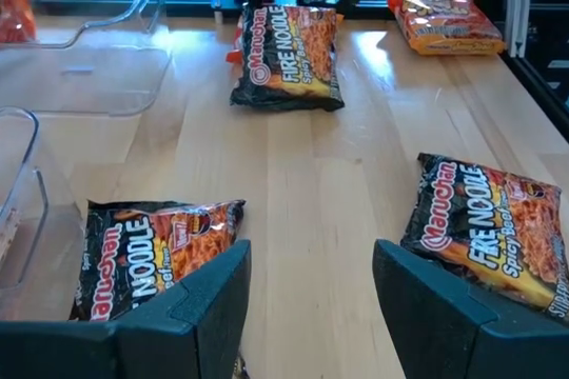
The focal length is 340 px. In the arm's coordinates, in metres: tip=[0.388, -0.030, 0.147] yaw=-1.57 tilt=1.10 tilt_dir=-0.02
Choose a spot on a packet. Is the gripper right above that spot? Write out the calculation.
Packet: at (483, 225)
Where the gripper would land: below the picture
Gap right in the picture ≈ 0.151 m
Gap up in the picture ≈ 0.099 m
Picture right, in the arm's axes = (cos(yaw), sin(yaw)) = (cos(-1.57), sin(-1.57)) = (0.001, -1.000)
Picture up, in the arm's axes = (-sin(yaw), cos(yaw)) = (1.000, 0.001)
Move = gap right * picture right + gap up * picture up = 0.151 * (0.001, -1.000) + 0.099 * (1.000, 0.001) = (0.099, -0.151) m
New position = tip + move = (0.388, -0.030) + (0.099, -0.151) = (0.487, -0.181) m
Length of the move = sqrt(0.099^2 + (-0.151)^2) = 0.181 m
Lined up (within 0.02 m)? 0.181 >= 0.02, so no
